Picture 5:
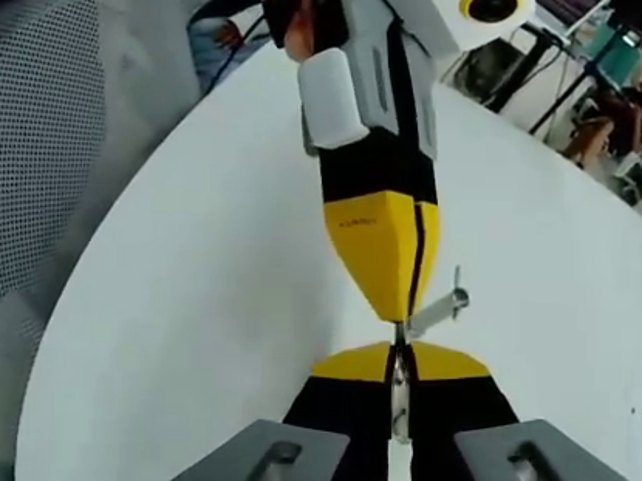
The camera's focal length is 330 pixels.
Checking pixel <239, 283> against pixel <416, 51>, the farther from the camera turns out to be pixel <239, 283>.
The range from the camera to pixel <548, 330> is 26.6 cm.
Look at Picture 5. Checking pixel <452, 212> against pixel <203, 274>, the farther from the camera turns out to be pixel <452, 212>.
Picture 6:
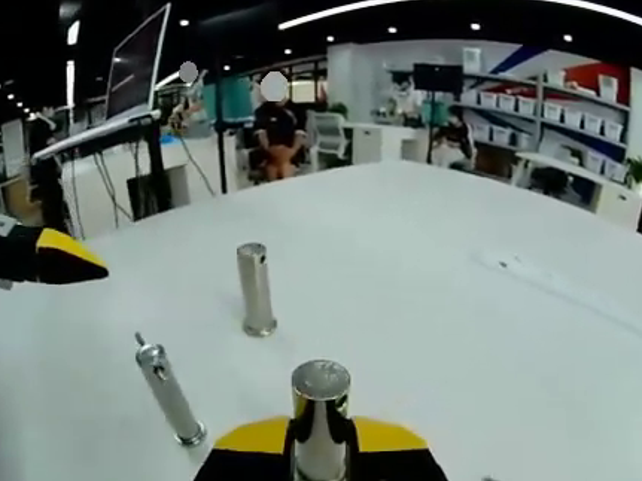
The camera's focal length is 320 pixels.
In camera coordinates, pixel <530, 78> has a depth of 379.8 cm.
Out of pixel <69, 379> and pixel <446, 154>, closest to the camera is pixel <69, 379>.
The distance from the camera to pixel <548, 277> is 29.8 cm.
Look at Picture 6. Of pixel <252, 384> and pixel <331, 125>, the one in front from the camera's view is pixel <252, 384>.
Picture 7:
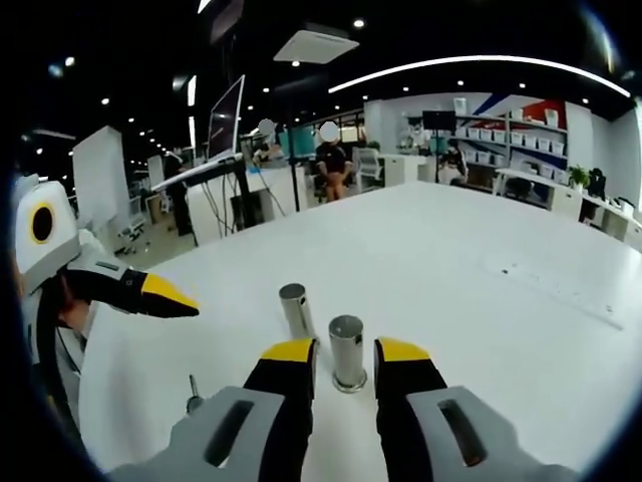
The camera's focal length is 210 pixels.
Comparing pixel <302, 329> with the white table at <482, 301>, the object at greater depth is the white table at <482, 301>.
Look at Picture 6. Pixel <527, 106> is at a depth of 392.7 cm.
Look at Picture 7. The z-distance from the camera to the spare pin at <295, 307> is 14.1 cm.
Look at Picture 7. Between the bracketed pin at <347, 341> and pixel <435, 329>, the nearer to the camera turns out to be the bracketed pin at <347, 341>.
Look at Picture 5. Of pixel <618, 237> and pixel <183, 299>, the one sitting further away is pixel <618, 237>.
